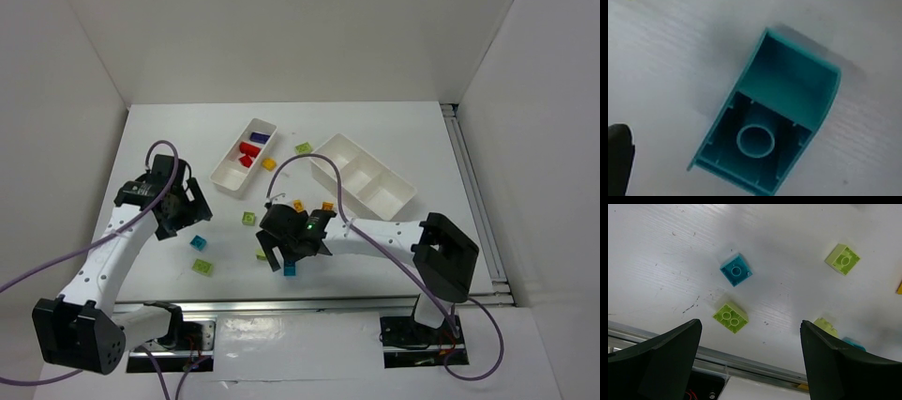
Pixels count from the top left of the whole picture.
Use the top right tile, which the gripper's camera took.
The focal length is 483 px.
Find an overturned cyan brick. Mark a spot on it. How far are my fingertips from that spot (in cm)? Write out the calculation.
Where the fingertips would meet: at (766, 137), depth ≈ 14.9 cm
Overturned cyan brick: at (765, 116), depth ≈ 17.5 cm
Forward = object depth − fingertip depth = 17.5 − 14.9 = 2.6 cm
Right of the fingertips ≈ -0.1 cm
Down from the fingertips ≈ -0.4 cm
Straight-line distance = √(forward² + right² + down²) = √(2.6² + (-0.1)² + (-0.4)²) = 2.6 cm
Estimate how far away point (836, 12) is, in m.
0.187
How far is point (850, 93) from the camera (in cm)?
19.9
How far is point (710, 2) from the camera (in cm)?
18.9
